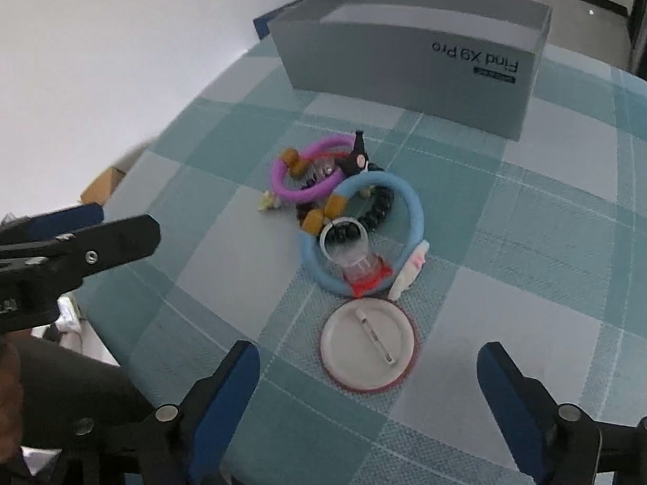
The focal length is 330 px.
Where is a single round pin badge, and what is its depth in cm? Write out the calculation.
Pixel: (370, 345)
Opposite edges: (319, 345), (415, 345)
Size in pixels = 415 − 319 = 96 px
Real size ≈ 4.1 cm
Depth = focal length × real size ÷ size in pixels = 330 × 4.1 ÷ 96 = 14.1 cm
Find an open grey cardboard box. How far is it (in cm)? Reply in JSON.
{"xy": [410, 66], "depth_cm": 16.6}
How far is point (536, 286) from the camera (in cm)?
13.4
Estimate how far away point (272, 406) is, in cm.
12.9
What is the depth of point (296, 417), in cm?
12.5
